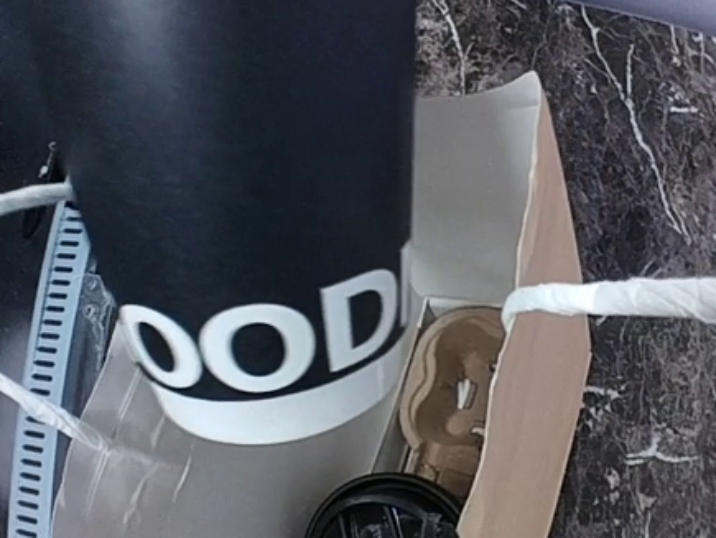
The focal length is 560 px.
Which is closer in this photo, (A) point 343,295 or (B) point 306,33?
(B) point 306,33

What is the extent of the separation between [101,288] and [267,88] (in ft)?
1.269

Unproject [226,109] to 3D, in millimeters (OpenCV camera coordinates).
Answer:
(-18, -22, 74)

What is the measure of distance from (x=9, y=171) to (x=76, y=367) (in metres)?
0.196

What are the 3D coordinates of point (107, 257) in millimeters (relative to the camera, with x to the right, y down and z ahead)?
(-44, -2, 93)

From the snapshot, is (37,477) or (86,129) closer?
(86,129)

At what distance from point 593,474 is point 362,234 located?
1.223ft

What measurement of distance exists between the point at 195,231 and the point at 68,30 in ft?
0.117

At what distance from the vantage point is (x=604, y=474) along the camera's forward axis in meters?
0.380

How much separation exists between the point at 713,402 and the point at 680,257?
0.132 m

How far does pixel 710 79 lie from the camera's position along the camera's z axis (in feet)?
1.720

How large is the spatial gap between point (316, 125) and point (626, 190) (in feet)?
1.512

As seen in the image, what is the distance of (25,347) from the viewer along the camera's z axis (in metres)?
0.390

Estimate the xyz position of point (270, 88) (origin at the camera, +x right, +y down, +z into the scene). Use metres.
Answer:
(-0.012, -0.025, 0.074)

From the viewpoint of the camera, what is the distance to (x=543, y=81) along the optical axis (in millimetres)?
503

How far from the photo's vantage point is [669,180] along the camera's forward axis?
1.549 feet

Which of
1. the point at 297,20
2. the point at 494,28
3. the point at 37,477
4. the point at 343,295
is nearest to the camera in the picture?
the point at 297,20

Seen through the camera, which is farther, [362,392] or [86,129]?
[362,392]

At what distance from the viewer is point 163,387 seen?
10.5cm

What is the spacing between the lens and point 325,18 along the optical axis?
0.073m

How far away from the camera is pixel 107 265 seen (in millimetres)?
94

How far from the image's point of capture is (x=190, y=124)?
0.242 ft

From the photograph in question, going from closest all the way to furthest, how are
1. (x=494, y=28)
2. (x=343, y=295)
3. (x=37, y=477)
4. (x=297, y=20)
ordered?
1. (x=297, y=20)
2. (x=343, y=295)
3. (x=37, y=477)
4. (x=494, y=28)
